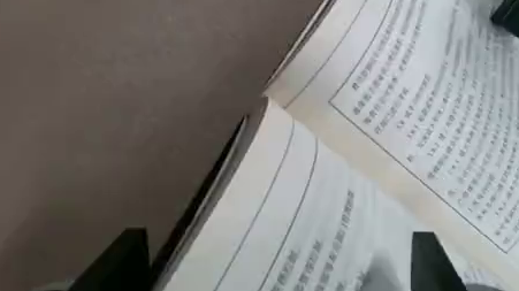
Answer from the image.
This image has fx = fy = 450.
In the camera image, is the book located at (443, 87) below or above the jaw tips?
The book located at (443, 87) appears above the jaw tips in the camera image.
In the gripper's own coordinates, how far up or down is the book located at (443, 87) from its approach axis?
Shift 45 mm up.
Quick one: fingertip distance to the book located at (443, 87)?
113 mm from the fingertips.
